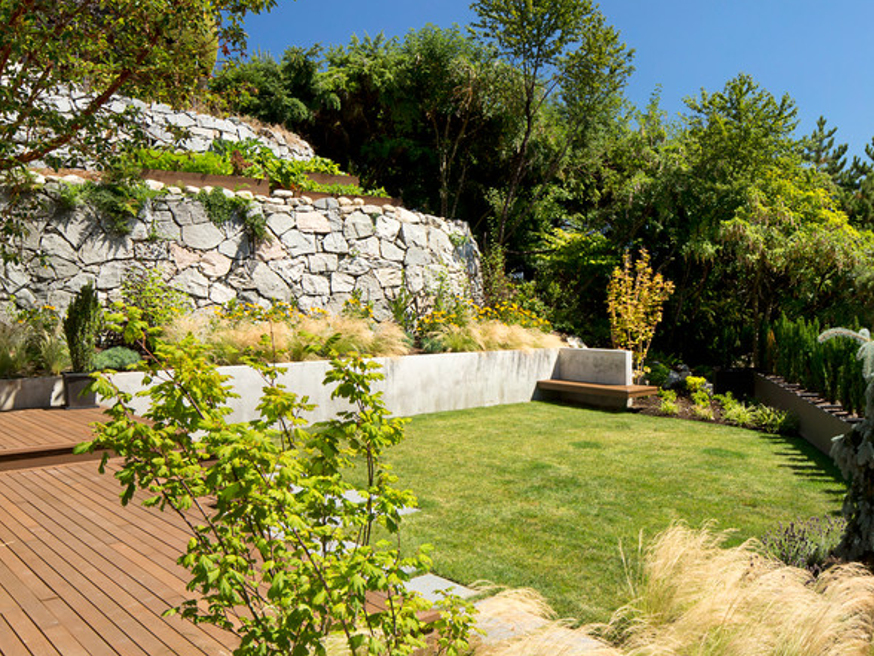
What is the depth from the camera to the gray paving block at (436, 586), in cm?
361.8
